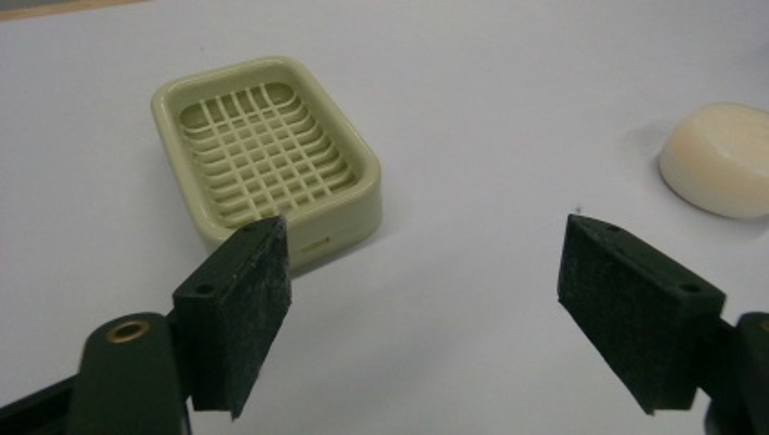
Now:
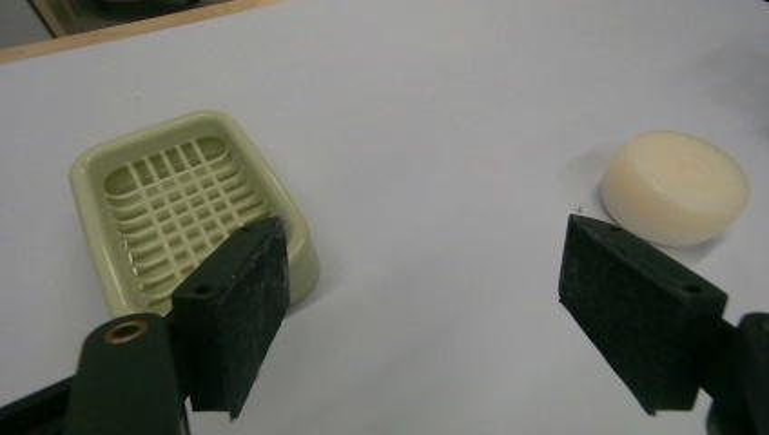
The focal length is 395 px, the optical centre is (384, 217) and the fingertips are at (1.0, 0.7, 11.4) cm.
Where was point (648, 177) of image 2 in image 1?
[715, 146]
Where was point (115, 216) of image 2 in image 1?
[191, 146]
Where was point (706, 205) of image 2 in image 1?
out of view
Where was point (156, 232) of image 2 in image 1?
[229, 165]
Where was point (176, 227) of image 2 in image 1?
[248, 161]
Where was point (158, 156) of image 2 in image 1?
[229, 97]
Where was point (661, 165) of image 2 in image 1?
[728, 135]
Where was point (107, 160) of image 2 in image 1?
[183, 96]
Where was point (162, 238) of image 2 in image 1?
[235, 170]
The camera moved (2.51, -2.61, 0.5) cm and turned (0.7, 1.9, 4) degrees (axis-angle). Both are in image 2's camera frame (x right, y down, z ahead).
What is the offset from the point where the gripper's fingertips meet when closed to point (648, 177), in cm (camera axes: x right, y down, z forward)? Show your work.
In image 1: (715, 146)
Lens distortion: small
Corrected for the turn = (715, 146) rotated by (-0.7, -1.9, -4) degrees = (687, 131)
Shift in y = 131 − 177 = -46 px
Pixels from centre = 131 − 217 = -86 px
Depth = (focal length × move down − pixels from centre × move ahead) / shift = (395 × (-2.61) − (-86) × 0.5) / (-46) = (-1030.95 − (-43)) / (-46) = -987.95 / (-46) = 21.5 cm
Right of the camera = (x − centre x) × depth / focal length = (648 − 384) × 21.5 / 395 = 14.4 cm
Down from the camera = (y − centre y) × depth / focal length = (177 − 217) × 21.5 / 395 = -2.2 cm
From the fingertips = (right, down, depth) − fingertips = (14.4, -2.2, 21.5) − (1.0, 0.7, 11.4) = (13.4, -2.9, 10.1) cm
Between the fingers? no
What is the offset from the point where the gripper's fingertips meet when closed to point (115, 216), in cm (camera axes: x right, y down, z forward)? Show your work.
In image 1: (191, 146)
Lens distortion: small
Corrected for the turn = (191, 146) rotated by (-0.7, -1.9, -4) degrees = (170, 164)
Shift in x = 170 − 115 = 55 px
Pixels from centre = 170 − 384 = -214 px
Depth = (focal length × move right − pixels from centre × move ahead) / shift = (395 × 2.51 − (-214) × 0.5) / 55 = (991.45 − (-107)) / 55 = 1098.45 / 55 = 20.0 cm
Right of the camera ≈ -13.8 cm
Down from the camera ≈ -0.1 cm
From the fingertips = (right, down, depth) − fingertips = (-13.8, -0.1, 20.0) − (1.0, 0.7, 11.4) = (-14.8, -0.8, 8.6) cm
Between the fingers? no
